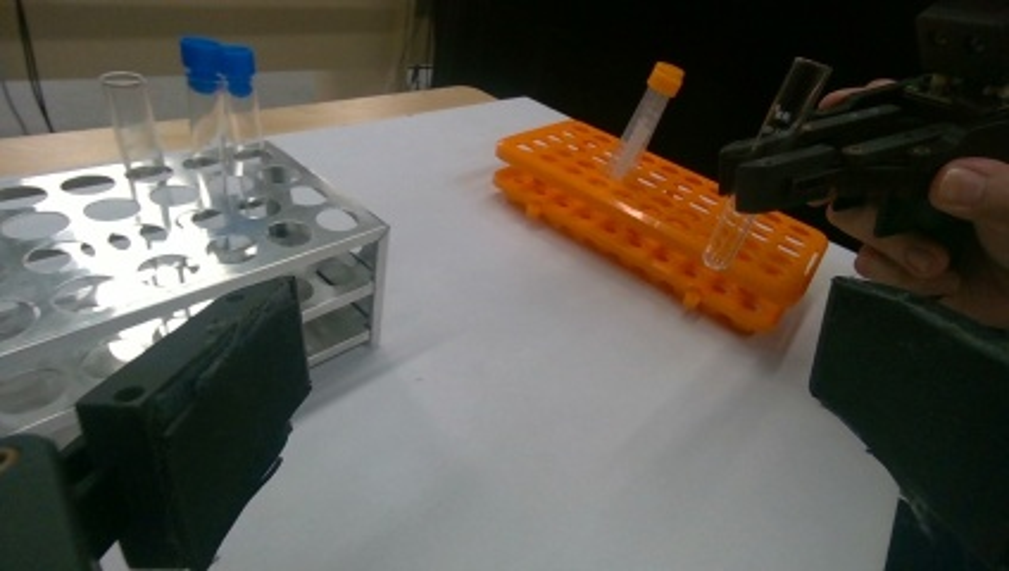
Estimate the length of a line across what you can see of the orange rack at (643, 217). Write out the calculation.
Real size: about 23.6 cm
Opposite edges: (499, 150), (803, 292)
Apparent size = sqrt((803 - 499)^2 + (292 - 150)^2) = 336 px
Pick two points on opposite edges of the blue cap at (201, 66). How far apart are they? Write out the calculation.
Real size: about 2.1 cm
Opposite edges: (201, 39), (201, 91)
Apparent size = 91 - 39 = 52 px
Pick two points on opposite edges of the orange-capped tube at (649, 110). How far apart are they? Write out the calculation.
Real size: about 8.3 cm
Opposite edges: (617, 176), (672, 66)
Apparent size = sqrt((672 - 617)^2 + (176 - 66)^2) = 123 px
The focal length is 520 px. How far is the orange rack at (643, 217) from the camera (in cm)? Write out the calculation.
Distance from the camera = focal length * real size / apparent size = 520 * 23.6 / 336 = 36.5 cm
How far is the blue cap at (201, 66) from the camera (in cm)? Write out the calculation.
Distance from the camera = focal length * real size / apparent size = 520 * 2.1 / 52 = 21.0 cm
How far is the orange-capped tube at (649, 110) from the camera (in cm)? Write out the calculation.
Distance from the camera = focal length * real size / apparent size = 520 * 8.3 / 123 = 35.1 cm
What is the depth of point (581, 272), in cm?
37.4
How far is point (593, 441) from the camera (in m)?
0.255
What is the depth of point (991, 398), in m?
0.063
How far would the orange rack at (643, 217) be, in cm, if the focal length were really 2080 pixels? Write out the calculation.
Distance from the camera = focal length * real size / apparent size = 2080 * 23.6 / 336 = 146.1 cm
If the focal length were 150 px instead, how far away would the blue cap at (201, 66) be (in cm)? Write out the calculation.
Distance from the camera = focal length * real size / apparent size = 150 * 2.1 / 52 = 6.1 cm
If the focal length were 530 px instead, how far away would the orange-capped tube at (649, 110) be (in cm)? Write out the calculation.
Distance from the camera = focal length * real size / apparent size = 530 * 8.3 / 123 = 35.8 cm
